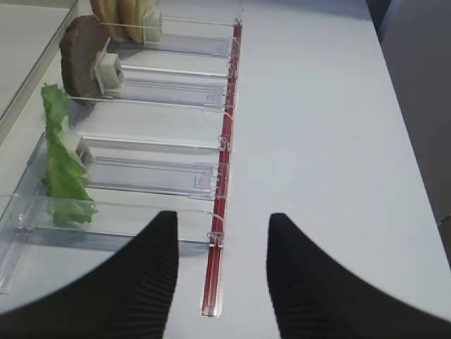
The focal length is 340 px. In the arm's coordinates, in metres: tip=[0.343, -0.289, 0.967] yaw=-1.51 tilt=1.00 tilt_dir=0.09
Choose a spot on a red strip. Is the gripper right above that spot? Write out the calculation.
Red strip: at (215, 253)
Where the gripper would land: (233, 323)
Gap right in the image ≈ -0.016 m
Gap up in the image ≈ 0.054 m
Image right, in the arm's axes = (cos(yaw), sin(yaw)) = (cos(-1.51), sin(-1.51)) = (0.061, -0.998)
Image up, in the arm's axes = (-sin(yaw), cos(yaw)) = (0.998, 0.061)
Move = gap right × image right + gap up × image up = -0.016 × (0.061, -0.998) + 0.054 × (0.998, 0.061) = (0.053, 0.019) m
Target = tip + move = (0.343, -0.289) + (0.053, 0.019) = (0.396, -0.270) m
Length of the move = √(0.053² + 0.019²) = 0.056 m
Lined up (within 0.02 m)? 0.056 ≥ 0.02, so no
